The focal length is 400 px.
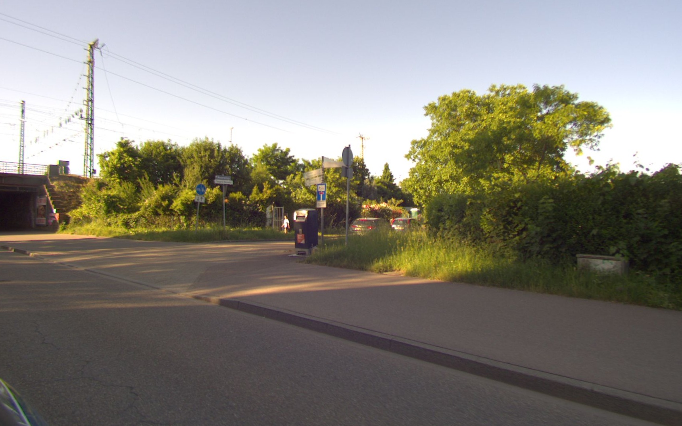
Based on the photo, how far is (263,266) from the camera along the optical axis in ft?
38.3

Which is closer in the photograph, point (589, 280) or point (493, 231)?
point (589, 280)

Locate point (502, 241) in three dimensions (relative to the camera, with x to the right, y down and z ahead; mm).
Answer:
(3848, 645, 9607)

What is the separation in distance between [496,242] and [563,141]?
10.00ft

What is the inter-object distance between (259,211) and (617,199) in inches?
1025

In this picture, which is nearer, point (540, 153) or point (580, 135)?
point (580, 135)

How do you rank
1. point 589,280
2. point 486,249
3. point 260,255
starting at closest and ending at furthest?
1. point 589,280
2. point 486,249
3. point 260,255

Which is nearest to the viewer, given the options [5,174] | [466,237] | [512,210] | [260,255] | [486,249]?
[512,210]

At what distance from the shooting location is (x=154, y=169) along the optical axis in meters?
43.4

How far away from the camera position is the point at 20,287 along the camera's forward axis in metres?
8.67

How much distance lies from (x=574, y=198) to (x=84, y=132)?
51705mm

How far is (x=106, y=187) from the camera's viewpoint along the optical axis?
40.5 metres

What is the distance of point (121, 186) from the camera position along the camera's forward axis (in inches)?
1631

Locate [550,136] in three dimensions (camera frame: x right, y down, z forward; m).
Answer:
(5.19, -1.85, 10.00)

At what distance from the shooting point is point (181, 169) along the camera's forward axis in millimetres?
42799

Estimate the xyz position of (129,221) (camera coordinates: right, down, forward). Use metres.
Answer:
(-16.40, 0.64, 30.08)

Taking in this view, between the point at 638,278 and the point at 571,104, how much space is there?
199 inches

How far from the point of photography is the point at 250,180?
45.5 meters

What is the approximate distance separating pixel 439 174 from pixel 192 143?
27.1m

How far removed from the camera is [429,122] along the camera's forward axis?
38780 millimetres

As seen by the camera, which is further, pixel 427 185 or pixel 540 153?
pixel 427 185

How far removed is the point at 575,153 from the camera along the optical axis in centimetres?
1034

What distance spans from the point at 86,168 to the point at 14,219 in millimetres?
11241
